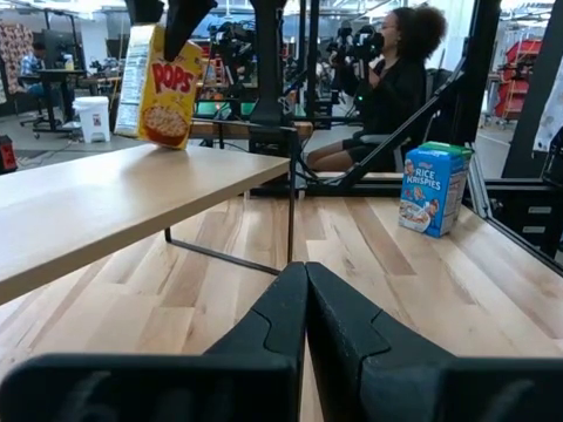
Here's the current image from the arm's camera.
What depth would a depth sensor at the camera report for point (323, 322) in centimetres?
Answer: About 8.0 cm.
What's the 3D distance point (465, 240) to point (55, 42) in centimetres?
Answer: About 461.7 cm.
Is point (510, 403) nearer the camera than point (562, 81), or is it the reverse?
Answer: Point (510, 403).
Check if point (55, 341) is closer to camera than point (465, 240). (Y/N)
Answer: Y.
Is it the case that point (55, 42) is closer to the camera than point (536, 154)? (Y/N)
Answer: N.
